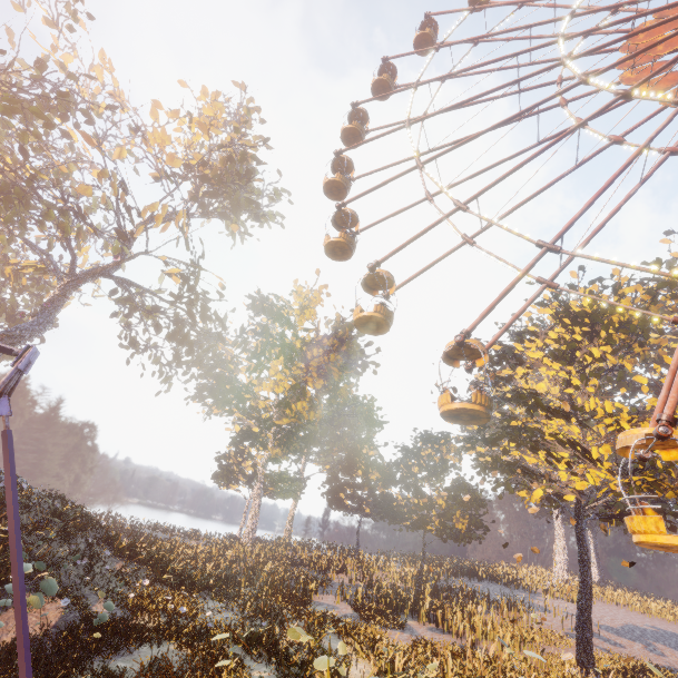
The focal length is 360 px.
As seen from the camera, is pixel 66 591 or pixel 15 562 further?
pixel 66 591

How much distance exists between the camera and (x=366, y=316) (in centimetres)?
1466

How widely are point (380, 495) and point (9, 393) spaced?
25530 mm

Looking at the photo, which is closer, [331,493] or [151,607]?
[151,607]

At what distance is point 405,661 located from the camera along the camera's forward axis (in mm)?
12299

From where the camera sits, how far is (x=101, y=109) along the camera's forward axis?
22.8 meters

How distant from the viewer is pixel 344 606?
70.3 feet

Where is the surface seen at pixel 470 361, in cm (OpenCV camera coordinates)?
(500, 84, 1349)

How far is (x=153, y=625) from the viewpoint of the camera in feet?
42.4

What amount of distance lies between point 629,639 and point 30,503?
3561 centimetres

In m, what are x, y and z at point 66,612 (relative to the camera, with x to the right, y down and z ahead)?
(-9.19, 9.24, 12.08)

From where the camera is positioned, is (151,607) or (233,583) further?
(233,583)

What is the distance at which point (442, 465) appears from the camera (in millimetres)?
27600

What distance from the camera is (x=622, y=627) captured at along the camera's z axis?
2575cm

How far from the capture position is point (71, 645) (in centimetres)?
1080

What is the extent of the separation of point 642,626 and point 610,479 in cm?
2335

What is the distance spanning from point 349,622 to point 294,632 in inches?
720

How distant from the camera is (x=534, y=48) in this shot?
19015 mm

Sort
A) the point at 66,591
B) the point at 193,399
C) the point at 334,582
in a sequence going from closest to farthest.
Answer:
the point at 66,591, the point at 334,582, the point at 193,399

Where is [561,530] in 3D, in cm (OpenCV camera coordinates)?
(3051, 2621, 4832)

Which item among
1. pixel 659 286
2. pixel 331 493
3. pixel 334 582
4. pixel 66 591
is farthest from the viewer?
pixel 331 493

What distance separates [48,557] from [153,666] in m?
7.61

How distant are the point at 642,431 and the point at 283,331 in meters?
18.7
